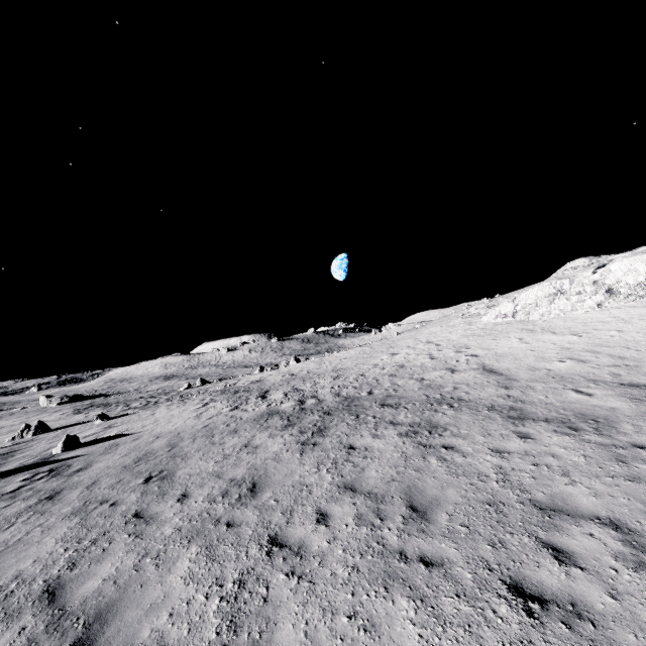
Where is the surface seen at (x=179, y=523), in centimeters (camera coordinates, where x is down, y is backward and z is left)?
(454, -732, 326)

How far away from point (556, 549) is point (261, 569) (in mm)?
4818

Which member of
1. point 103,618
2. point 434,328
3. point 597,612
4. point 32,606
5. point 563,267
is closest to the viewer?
point 597,612

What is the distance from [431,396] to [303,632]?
34.0 ft

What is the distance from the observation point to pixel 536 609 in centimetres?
423

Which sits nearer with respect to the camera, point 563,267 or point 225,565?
point 225,565

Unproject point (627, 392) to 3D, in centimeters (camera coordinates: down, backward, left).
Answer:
(212, -991, -933)

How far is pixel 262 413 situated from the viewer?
53.8 ft

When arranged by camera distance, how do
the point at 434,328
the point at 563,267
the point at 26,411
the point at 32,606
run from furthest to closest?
the point at 26,411, the point at 563,267, the point at 434,328, the point at 32,606

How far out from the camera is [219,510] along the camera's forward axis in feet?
25.0

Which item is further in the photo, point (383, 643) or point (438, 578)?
point (438, 578)

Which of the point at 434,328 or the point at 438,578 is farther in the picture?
the point at 434,328

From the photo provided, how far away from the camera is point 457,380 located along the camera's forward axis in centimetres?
1501

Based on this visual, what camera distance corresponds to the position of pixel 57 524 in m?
8.10

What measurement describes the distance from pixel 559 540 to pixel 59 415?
53.9 metres

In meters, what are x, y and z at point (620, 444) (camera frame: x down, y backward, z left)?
(2.80, -7.44, -6.84)

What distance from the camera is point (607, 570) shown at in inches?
182

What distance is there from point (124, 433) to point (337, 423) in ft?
41.5

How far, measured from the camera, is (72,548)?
7.00m

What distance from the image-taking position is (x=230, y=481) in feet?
29.4

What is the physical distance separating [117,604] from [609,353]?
57.2 ft

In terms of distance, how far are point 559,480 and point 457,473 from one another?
1978 mm

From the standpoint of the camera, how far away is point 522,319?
907 inches
